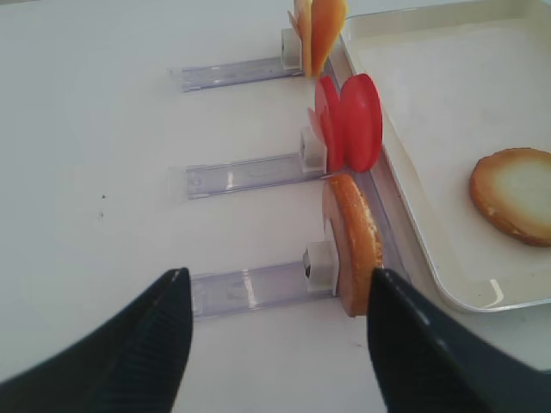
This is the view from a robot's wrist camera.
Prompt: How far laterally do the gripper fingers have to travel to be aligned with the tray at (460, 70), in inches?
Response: 8.1 right

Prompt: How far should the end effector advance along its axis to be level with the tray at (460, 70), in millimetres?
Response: 380

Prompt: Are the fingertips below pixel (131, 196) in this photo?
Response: yes

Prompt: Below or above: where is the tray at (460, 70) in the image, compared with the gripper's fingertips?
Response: above

